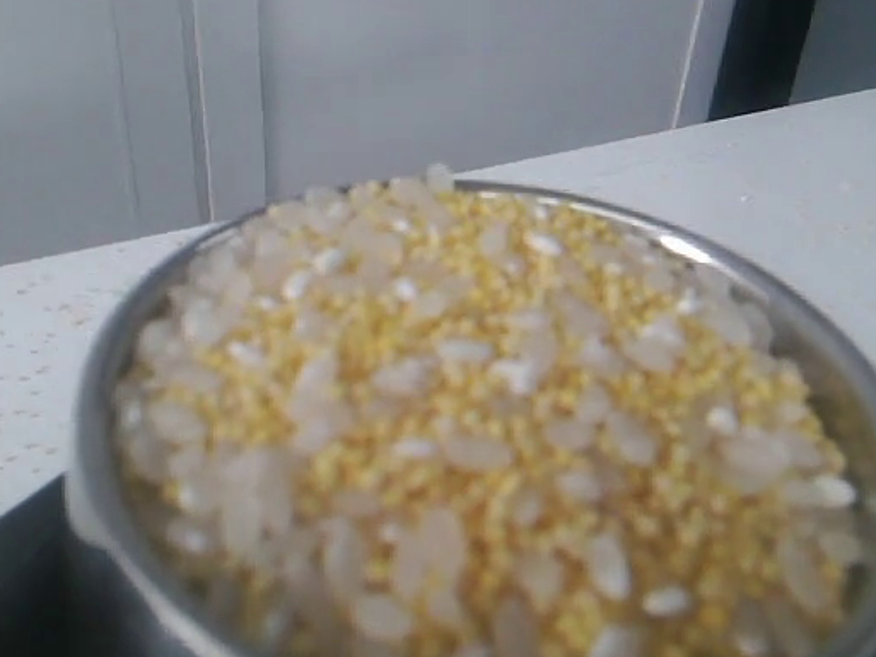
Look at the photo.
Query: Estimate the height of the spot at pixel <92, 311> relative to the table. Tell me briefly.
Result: The spot at pixel <92, 311> is 0.0 centimeters above the table.
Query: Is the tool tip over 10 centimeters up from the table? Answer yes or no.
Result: no
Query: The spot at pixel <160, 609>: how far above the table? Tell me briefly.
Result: Relative to the table, the height of the spot at pixel <160, 609> is 10.2 centimeters.
